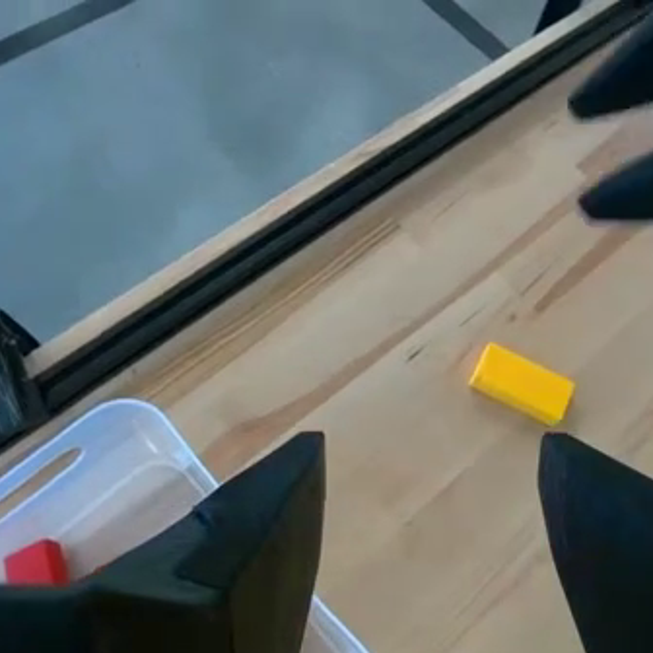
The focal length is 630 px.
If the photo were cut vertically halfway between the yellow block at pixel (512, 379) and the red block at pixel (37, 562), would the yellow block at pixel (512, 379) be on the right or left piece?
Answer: right
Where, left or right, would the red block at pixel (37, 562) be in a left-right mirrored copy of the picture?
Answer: right
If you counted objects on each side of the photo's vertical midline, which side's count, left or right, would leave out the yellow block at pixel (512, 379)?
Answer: left
